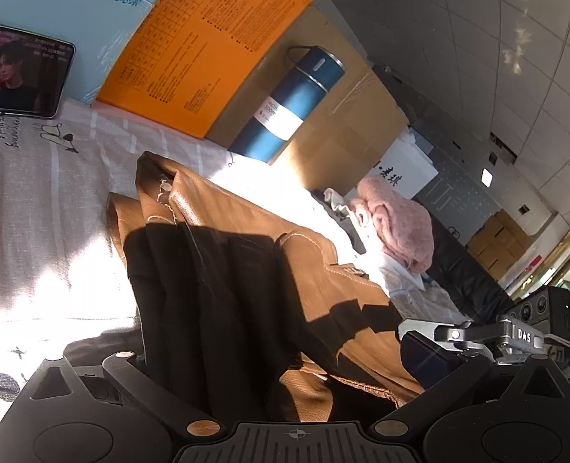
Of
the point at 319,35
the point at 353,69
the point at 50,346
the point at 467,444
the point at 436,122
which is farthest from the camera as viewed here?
the point at 436,122

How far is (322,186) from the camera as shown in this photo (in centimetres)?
69.8

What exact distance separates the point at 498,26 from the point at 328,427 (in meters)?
3.144

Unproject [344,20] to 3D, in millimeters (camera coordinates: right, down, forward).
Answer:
(924, -3528, 4431)

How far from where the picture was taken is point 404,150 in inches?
31.29

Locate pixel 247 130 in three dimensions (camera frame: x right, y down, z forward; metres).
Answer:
(-0.055, -0.148, 0.451)

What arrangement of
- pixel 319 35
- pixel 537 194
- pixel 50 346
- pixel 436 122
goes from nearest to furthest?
pixel 50 346
pixel 319 35
pixel 537 194
pixel 436 122

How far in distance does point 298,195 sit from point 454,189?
6.124 m

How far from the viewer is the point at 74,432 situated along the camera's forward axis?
0.157 feet

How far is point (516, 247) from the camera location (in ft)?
10.674

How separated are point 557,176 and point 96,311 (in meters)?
4.693

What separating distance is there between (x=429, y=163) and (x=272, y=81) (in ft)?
1.786

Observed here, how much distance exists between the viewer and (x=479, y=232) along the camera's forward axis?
3.577 meters

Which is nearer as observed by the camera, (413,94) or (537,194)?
(537,194)

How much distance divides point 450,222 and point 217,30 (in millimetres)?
6150

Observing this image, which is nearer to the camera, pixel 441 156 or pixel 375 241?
pixel 375 241

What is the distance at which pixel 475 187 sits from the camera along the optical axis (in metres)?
5.383

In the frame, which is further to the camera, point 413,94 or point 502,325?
point 413,94

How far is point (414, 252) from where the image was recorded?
52.7cm

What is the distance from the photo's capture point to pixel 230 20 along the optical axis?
354mm

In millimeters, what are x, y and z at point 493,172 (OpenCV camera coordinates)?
(3788, -1158, 4934)

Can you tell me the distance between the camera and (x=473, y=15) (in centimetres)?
203.3

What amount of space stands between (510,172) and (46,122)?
5.918 m
